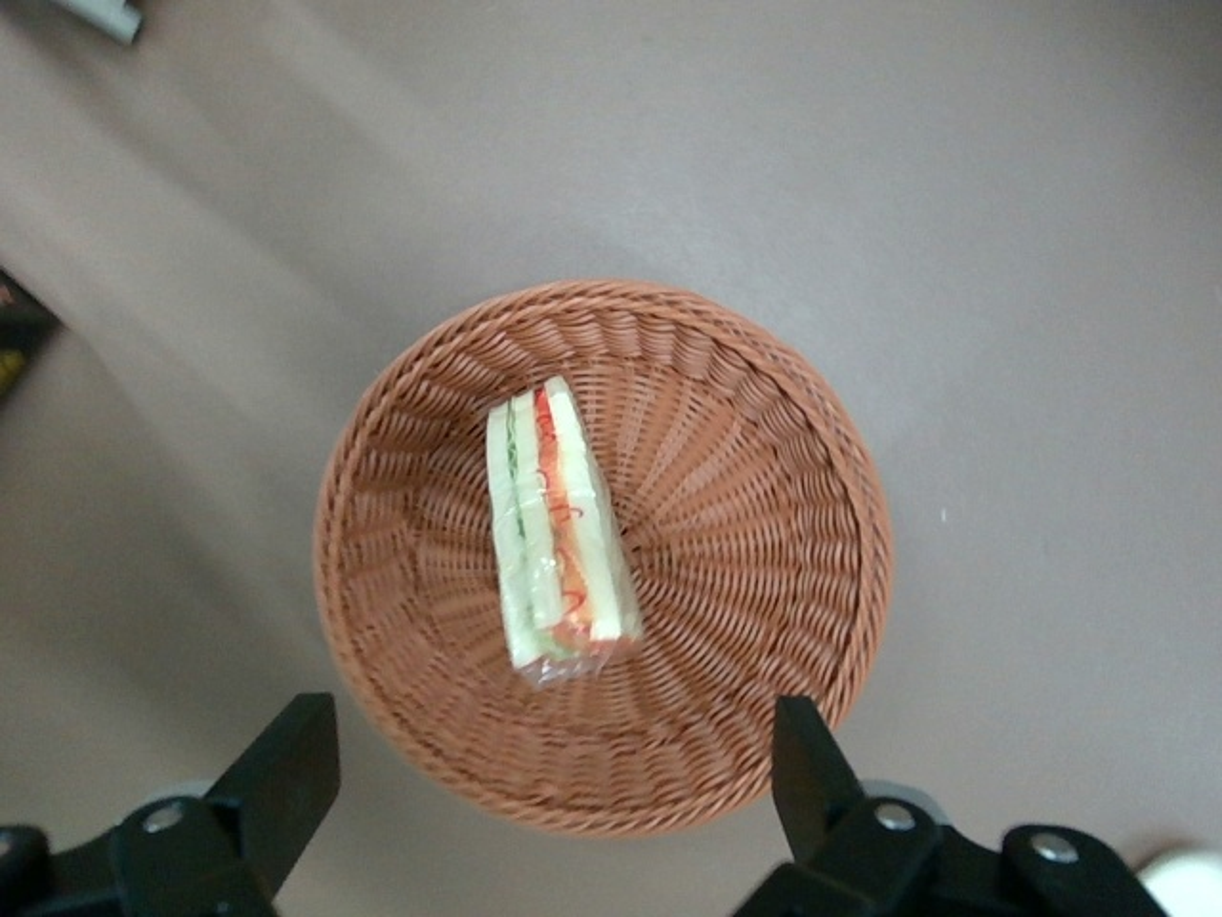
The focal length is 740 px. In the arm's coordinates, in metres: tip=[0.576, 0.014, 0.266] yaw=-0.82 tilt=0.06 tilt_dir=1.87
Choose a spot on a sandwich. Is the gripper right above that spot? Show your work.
Sandwich: pixel (552, 535)
Going straight down, the gripper lands at: (606, 531)
Offset right in the image ≈ -0.023 m
Offset up in the image ≈ 0.000 m
Image right, in the arm's axes = (cos(yaw), sin(yaw)) = (cos(-0.82), sin(-0.82)) = (0.682, -0.731)
Image up, in the arm's axes = (-sin(yaw), cos(yaw)) = (0.731, 0.682)
Move = offset right × image right + offset up × image up = -0.023 × (0.682, -0.731) + 0.000 × (0.731, 0.682) = (-0.016, 0.017) m
Target = tip + move = (0.576, 0.014) + (-0.016, 0.017) = (0.560, 0.031) m
Length of the move = √((-0.016)² + 0.017²) = 0.023 m
Lined up (within 0.02 m)? 0.023 ≥ 0.02, so no
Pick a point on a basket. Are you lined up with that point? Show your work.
Basket: pixel (764, 574)
Going straight down, the gripper lands at: (606, 531)
Offset right in the image ≈ 0.083 m
Offset up in the image ≈ -0.042 m
Image right, in the arm's axes = (cos(yaw), sin(yaw)) = (cos(-0.82), sin(-0.82)) = (0.682, -0.731)
Image up, in the arm's axes = (-sin(yaw), cos(yaw)) = (0.731, 0.682)
Move = offset right × image right + offset up × image up = 0.083 × (0.682, -0.731) + (-0.042) × (0.731, 0.682) = (0.026, -0.089) m
Target = tip + move = (0.576, 0.014) + (0.026, -0.089) = (0.602, -0.075) m
Length of the move = √(0.026² + (-0.089)²) = 0.093 m
Lined up (within 0.02 m)? 0.093 ≥ 0.02, so no
